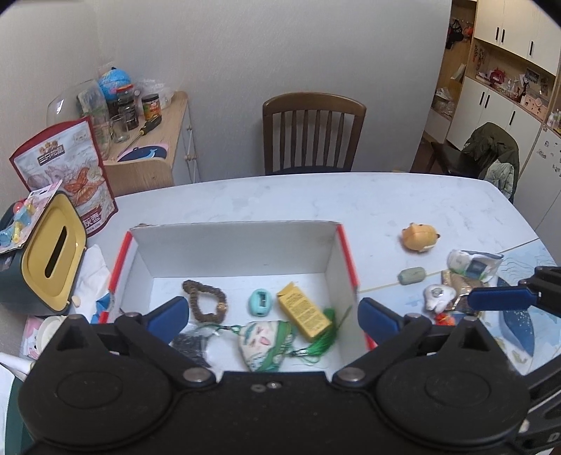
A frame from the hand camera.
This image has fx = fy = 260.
Range to the spot at (85, 382), in centimetres? Just the number.
=> 4.5
How far does the camera sit from the spot at (360, 202), in centimetres? Just the number.
=> 47.5
Which is the more distant of the spot at (429, 128) and the spot at (352, 179)?
=> spot at (429, 128)
Depth to the spot at (405, 248), please. Answer in centimetres. Just the number.
=> 40.3
Give the depth of the spot at (362, 193) relative to the camera. Answer in centimetres. Just the number.
=> 49.4
Give me the range from the camera to the spot at (358, 39). Answer in centimetres. Just the number.
=> 78.1
Find the distance between the spot at (358, 39) and the spot at (85, 382). Answer in centimetres. Just the number.
=> 117.3
